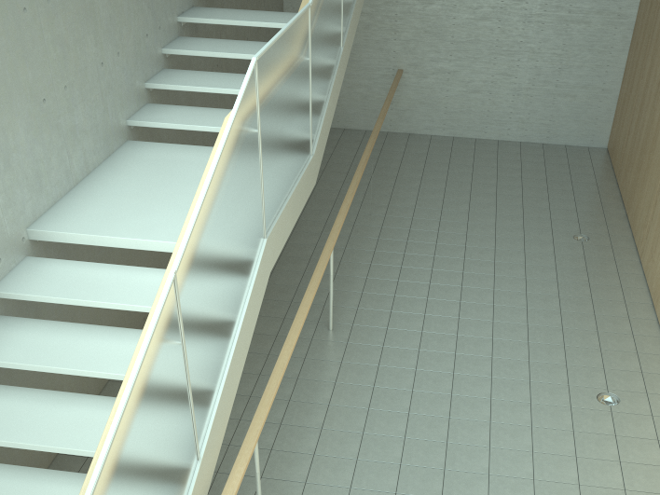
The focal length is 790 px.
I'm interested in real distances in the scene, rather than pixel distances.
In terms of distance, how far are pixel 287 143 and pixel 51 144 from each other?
1.56 meters

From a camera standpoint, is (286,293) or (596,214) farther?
(596,214)

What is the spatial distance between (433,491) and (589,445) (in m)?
1.36

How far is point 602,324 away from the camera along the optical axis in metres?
7.48

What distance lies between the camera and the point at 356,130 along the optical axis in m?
12.6

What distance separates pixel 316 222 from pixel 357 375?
319 cm

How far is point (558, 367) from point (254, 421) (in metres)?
3.24

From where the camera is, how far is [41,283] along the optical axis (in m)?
4.98

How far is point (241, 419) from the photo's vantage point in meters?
6.09

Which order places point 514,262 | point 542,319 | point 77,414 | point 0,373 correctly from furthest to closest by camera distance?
point 514,262
point 542,319
point 0,373
point 77,414

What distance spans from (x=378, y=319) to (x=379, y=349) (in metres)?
0.53

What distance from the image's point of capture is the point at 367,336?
7.23 metres

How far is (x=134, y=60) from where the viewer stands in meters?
7.04

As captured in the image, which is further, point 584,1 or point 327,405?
point 584,1

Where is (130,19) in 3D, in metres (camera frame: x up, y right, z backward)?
(1.70, -1.54, -6.96)

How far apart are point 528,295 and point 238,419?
3.42 meters

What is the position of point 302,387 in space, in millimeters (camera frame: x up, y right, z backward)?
(-1127, -232, -6493)

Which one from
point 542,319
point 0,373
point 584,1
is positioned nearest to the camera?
point 0,373

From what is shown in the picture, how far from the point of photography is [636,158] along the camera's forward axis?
32.4 ft

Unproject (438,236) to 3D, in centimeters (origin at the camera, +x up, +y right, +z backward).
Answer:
(11, 122, -925)

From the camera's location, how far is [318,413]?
6.16m

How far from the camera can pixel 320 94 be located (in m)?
6.66

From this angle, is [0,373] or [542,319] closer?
[0,373]
